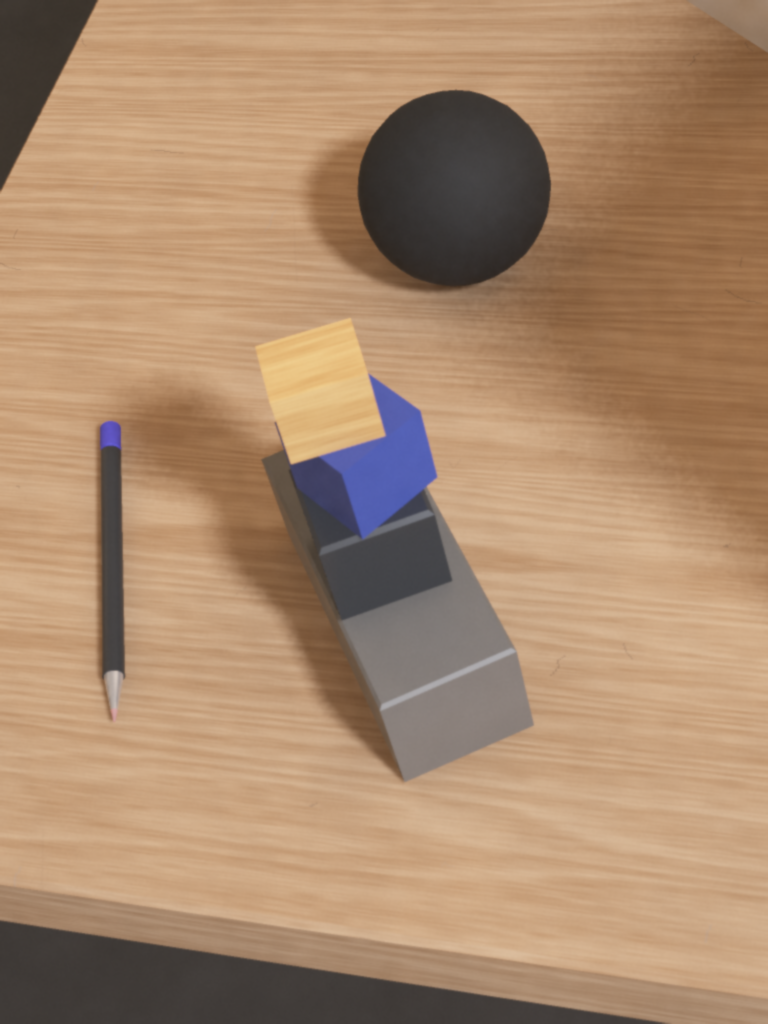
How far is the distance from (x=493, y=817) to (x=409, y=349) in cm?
18.8

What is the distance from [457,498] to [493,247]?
0.09 m

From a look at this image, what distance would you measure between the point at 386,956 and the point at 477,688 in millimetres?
79

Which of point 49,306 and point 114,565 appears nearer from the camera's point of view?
point 114,565

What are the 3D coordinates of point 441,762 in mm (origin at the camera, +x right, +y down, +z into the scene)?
(17, 73, 561)

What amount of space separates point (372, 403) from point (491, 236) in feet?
0.53

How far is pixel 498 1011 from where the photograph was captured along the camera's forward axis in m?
1.47

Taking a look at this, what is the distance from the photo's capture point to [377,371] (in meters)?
0.67

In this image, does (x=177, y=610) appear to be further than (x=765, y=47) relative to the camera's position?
No

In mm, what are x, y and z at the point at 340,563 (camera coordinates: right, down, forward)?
(-12, 14, 532)

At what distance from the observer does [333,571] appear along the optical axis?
53.3 cm

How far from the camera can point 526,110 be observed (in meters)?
0.74

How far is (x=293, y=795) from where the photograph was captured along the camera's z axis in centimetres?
56.7

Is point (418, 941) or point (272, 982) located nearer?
point (418, 941)

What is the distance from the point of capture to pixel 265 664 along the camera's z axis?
59.8cm

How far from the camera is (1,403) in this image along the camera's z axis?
0.69 metres

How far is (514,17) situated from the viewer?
77.4 cm
